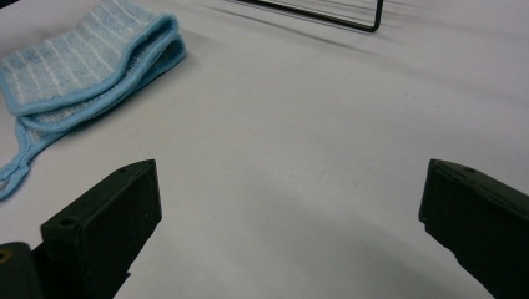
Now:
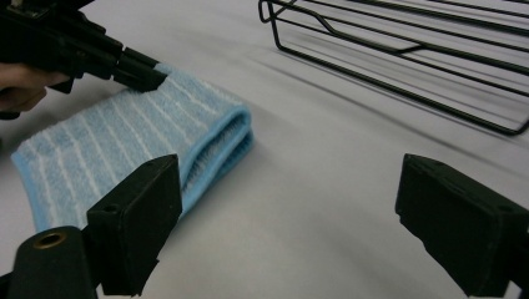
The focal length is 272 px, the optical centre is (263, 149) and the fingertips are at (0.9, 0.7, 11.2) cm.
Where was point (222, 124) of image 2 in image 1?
[152, 26]
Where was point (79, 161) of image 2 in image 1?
[45, 67]
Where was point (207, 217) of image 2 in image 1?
[144, 101]
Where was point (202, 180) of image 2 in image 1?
[139, 68]
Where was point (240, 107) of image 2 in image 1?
[166, 14]
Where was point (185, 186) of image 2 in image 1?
[125, 75]
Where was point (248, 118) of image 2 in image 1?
[175, 24]
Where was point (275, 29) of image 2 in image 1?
out of view
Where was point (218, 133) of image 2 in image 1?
[151, 34]
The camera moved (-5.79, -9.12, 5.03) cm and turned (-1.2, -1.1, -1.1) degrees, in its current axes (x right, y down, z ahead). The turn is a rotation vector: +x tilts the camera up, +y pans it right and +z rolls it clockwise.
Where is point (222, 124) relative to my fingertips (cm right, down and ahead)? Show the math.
Match in image 1: (152, 26)
Lens distortion: small
Corrected for the turn = (152, 26) rotated by (1.2, 1.1, 1.1) degrees = (159, 18)
Parallax in y = 18 - 124 = -106 px
Pixels from centre = 18 - 149 = -131 px
Depth = (focal length * move down - pixels from centre * move ahead) / parallax = (272 * (-9.12) - (-131) * 5.03) / (-106) = (-2480.64 - (-658.93)) / (-106) = -1821.71 / (-106) = 17.2 cm
Right of the camera = (x - centre x) * depth / focal length = (222 - 263) * 17.2 / 272 = -2.6 cm
Down from the camera = (y - centre y) * depth / focal length = (124 - 149) * 17.2 / 272 = -1.6 cm
From the fingertips = (right, down, depth) - fingertips = (-2.6, -1.6, 17.2) - (0.9, 0.7, 11.2) = (-3.5, -2.3, 6.0) cm
Between the fingers? no
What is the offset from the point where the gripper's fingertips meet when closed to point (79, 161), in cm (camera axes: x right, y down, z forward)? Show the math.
Match in image 1: (45, 67)
Lens distortion: small
Corrected for the turn = (45, 67) rotated by (1.2, 1.1, 1.1) degrees = (54, 58)
Parallax in y = 58 - 161 = -103 px
Pixels from centre = 58 - 149 = -91 px
Depth = (focal length * move down - pixels from centre * move ahead) / parallax = (272 * (-9.12) - (-91) * 5.03) / (-103) = (-2480.64 - (-457.73)) / (-103) = -2022.91 / (-103) = 19.6 cm
Right of the camera = (x - centre x) * depth / focal length = (79 - 263) * 19.6 / 272 = -13.3 cm
Down from the camera = (y - centre y) * depth / focal length = (161 - 149) * 19.6 / 272 = 0.9 cm
From the fingertips = (right, down, depth) - fingertips = (-13.3, 0.9, 19.6) - (0.9, 0.7, 11.2) = (-14.2, 0.2, 8.4) cm
Between the fingers? no
